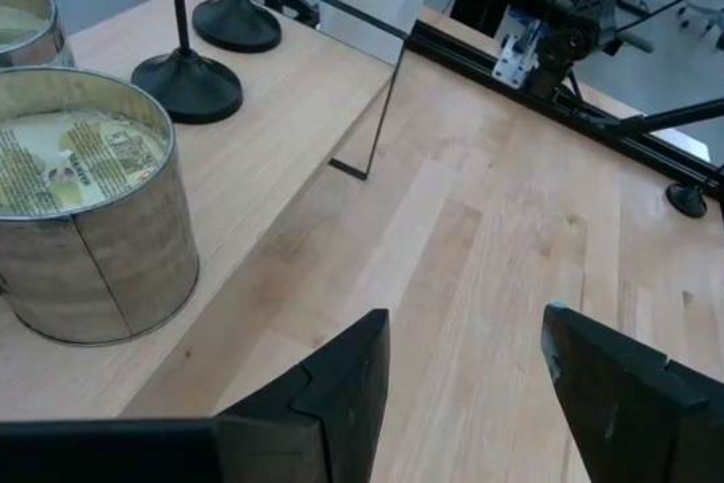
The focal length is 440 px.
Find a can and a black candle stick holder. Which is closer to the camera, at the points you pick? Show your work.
Can: pixel (95, 260), depth: about 14.9 cm
Black candle stick holder: pixel (195, 86), depth: about 28.7 cm
Depths: 14.9 < 28.7
Closer: can
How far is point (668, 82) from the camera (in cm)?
321.7
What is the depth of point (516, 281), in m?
0.490
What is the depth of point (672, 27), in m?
4.100
